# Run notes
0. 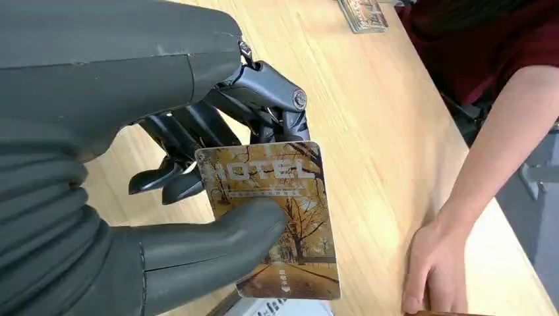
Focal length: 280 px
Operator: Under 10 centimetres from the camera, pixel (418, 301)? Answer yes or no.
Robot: No
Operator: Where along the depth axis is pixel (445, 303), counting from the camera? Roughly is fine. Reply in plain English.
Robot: In camera coordinates, pixel (445, 303) has a depth of 28 centimetres.
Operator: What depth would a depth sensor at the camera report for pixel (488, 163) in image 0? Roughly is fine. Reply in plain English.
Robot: The image puts pixel (488, 163) in image 0 at a depth of 34 centimetres.
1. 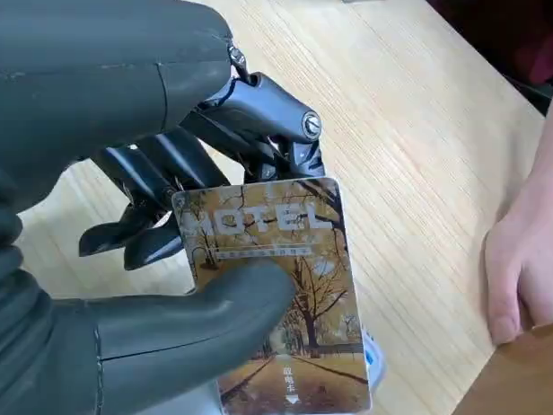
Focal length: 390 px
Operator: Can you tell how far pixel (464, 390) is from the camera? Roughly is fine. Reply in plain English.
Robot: The image puts pixel (464, 390) at a depth of 21 centimetres.
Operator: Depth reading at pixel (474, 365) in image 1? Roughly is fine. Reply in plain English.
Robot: The distance from the camera to pixel (474, 365) in image 1 is 22 centimetres.
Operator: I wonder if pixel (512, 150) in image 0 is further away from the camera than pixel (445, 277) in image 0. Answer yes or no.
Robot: Yes
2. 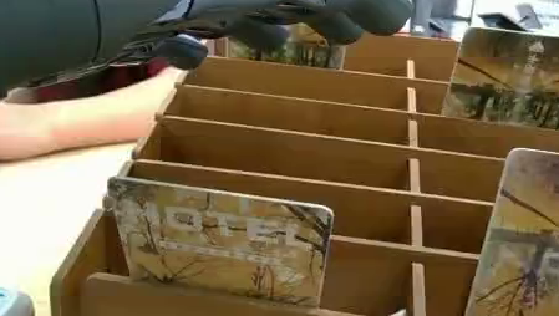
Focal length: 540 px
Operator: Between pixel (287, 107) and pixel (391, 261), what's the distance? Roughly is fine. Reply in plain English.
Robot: From pixel (287, 107) to pixel (391, 261) it is 8 centimetres.
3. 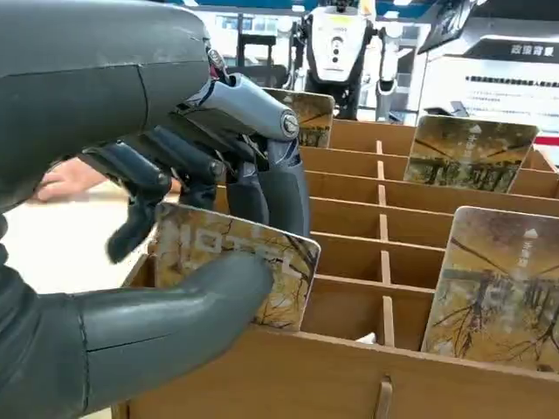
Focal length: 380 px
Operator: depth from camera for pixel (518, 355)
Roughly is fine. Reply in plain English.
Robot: Looking through the camera, pixel (518, 355) is about 13 centimetres away.
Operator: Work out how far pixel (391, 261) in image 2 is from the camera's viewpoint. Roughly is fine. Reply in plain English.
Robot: Pixel (391, 261) in image 2 sits 15 centimetres from the camera.
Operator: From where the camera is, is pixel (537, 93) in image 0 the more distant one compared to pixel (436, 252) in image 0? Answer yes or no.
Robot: Yes
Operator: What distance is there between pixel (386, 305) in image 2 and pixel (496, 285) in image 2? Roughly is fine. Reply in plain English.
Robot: The actual distance between pixel (386, 305) in image 2 and pixel (496, 285) in image 2 is close to 3 centimetres.
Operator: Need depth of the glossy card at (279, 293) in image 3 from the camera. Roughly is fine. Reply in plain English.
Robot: Along the camera's viewing axis, the glossy card at (279, 293) in image 3 is 12 centimetres out.
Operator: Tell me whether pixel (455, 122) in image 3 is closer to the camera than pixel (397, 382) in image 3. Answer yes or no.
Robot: No
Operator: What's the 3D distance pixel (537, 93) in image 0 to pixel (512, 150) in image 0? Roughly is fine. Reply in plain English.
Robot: In the real scene, pixel (537, 93) in image 0 and pixel (512, 150) in image 0 are separated by 8 centimetres, point to point.
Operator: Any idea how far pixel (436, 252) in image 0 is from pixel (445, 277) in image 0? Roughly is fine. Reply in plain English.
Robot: Taking depth into account, pixel (436, 252) in image 0 and pixel (445, 277) in image 0 are 3 centimetres apart.
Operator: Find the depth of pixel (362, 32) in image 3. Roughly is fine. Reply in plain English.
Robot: Pixel (362, 32) in image 3 sits 161 centimetres from the camera.
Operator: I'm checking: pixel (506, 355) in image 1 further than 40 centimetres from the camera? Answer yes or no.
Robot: No
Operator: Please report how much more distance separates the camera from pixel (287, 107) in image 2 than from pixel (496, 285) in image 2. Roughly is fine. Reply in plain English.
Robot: The extra depth of pixel (287, 107) in image 2 over pixel (496, 285) in image 2 is 6 centimetres.
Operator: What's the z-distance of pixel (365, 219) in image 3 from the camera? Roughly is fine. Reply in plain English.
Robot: Pixel (365, 219) in image 3 sits 17 centimetres from the camera.
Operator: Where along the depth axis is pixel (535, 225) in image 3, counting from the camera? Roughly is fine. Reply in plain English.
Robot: Looking through the camera, pixel (535, 225) in image 3 is about 12 centimetres away.
